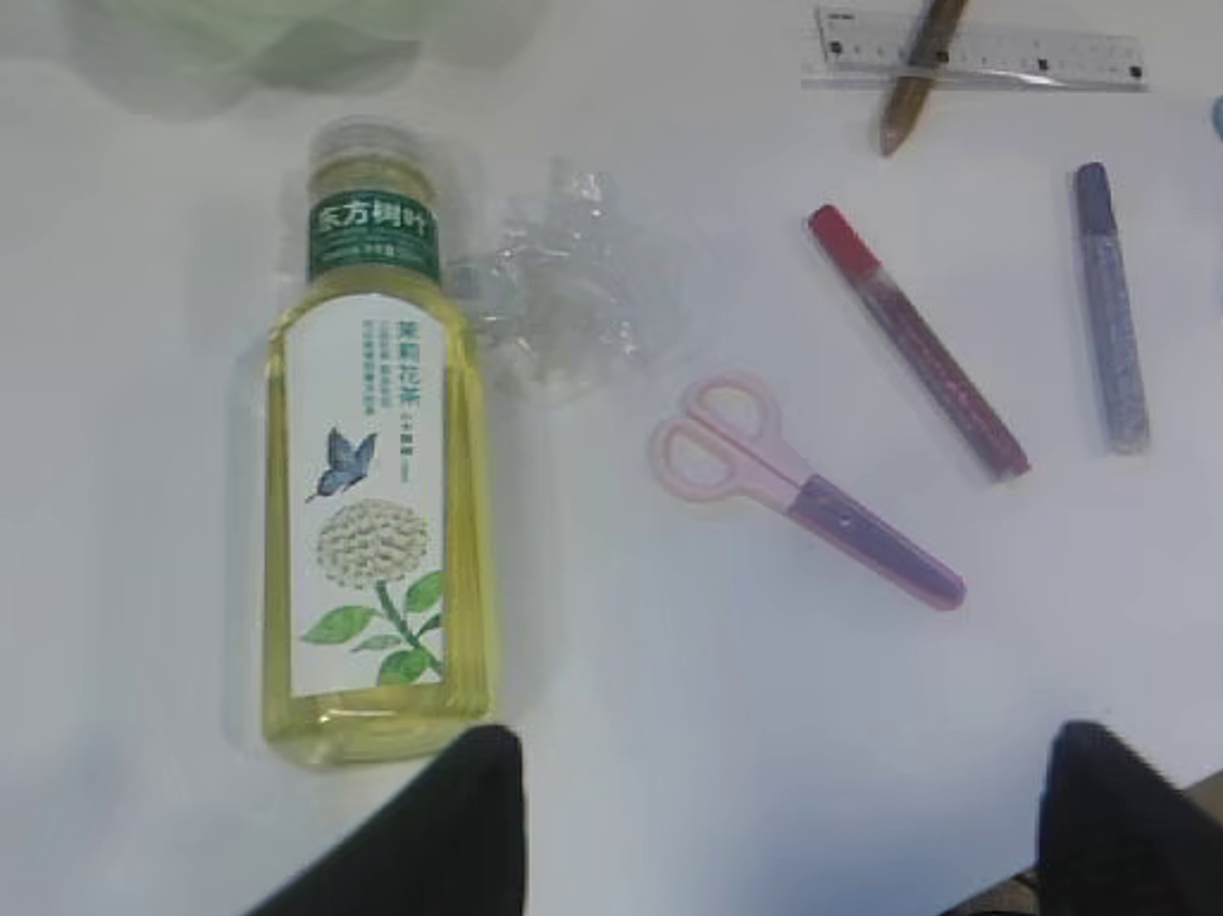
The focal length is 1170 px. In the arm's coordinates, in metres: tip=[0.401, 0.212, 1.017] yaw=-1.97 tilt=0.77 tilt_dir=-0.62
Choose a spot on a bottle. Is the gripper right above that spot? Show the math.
Bottle: at (385, 523)
Going straight down, the gripper lands at: (596, 912)
Offset right in the image ≈ -0.069 m
Offset up in the image ≈ 0.097 m
Image right, in the arm's axes = (cos(yaw), sin(yaw)) = (cos(-1.97), sin(-1.97)) = (-0.389, -0.921)
Image up, in the arm's axes = (-sin(yaw), cos(yaw)) = (0.921, -0.389)
Move = offset right × image right + offset up × image up = -0.069 × (-0.389, -0.921) + 0.097 × (0.921, -0.389) = (0.116, 0.026) m
Target = tip + move = (0.401, 0.212) + (0.116, 0.026) = (0.517, 0.238) m
Distance to move = √(0.116² + 0.026²) = 0.119 m
Lined up (within 0.02 m)? 0.119 ≥ 0.02, so no
